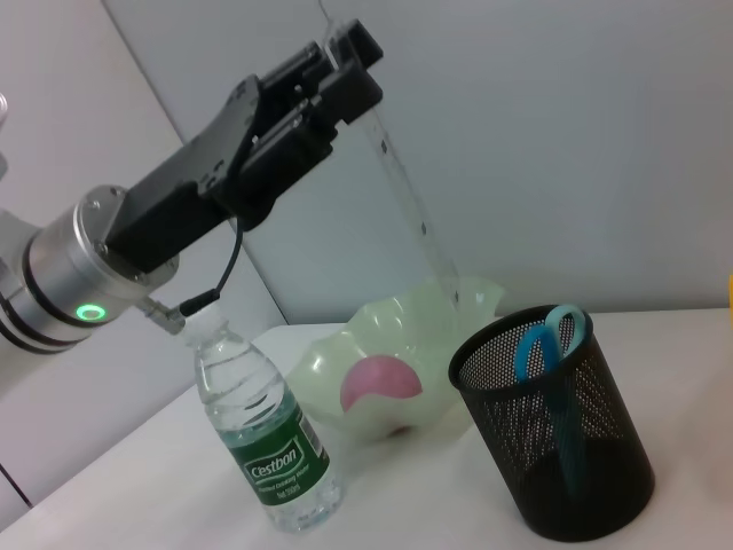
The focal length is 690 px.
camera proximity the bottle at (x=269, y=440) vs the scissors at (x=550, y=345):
scissors
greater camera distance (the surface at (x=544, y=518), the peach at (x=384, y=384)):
peach at (x=384, y=384)
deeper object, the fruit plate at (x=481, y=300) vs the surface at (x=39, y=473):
surface at (x=39, y=473)
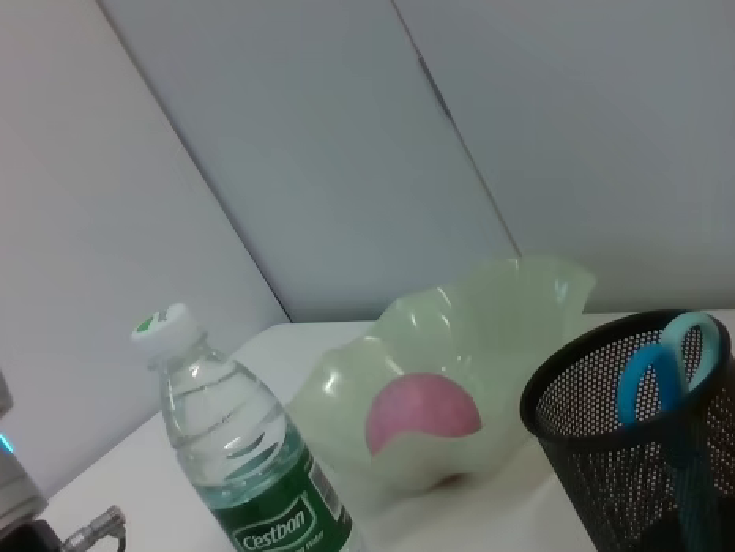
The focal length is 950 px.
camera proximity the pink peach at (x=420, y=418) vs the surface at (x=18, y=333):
pink peach at (x=420, y=418)
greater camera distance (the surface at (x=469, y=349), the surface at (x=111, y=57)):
surface at (x=111, y=57)
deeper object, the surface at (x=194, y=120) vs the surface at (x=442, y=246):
surface at (x=194, y=120)
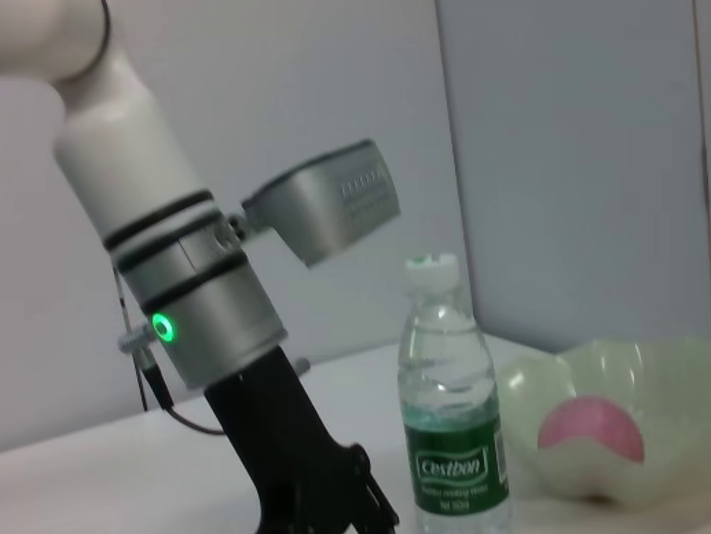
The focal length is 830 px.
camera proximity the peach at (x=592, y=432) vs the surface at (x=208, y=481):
peach at (x=592, y=432)
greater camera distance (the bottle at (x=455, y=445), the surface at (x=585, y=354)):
surface at (x=585, y=354)
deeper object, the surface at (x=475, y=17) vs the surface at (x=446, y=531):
surface at (x=475, y=17)
